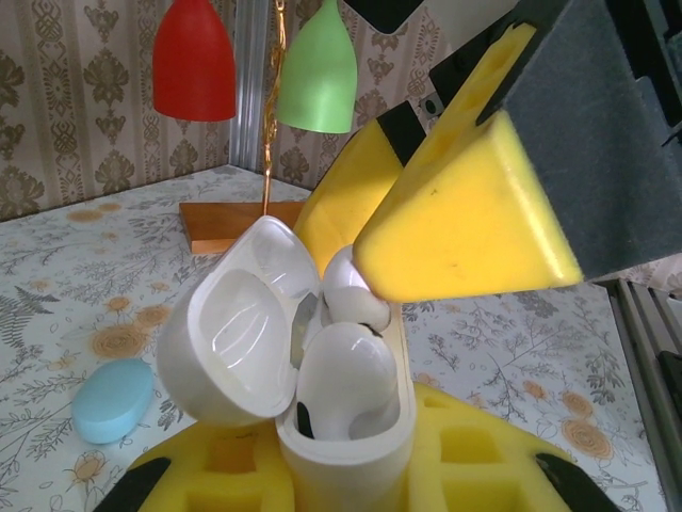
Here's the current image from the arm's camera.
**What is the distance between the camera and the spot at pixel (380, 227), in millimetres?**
80 millimetres

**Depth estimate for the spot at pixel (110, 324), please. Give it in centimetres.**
36.6 centimetres

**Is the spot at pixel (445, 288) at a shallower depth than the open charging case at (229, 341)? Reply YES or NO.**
NO

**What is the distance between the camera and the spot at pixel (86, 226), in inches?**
20.3 inches

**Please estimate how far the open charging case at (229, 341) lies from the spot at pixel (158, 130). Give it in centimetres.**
71.4 centimetres

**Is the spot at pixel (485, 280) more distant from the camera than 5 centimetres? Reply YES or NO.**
YES

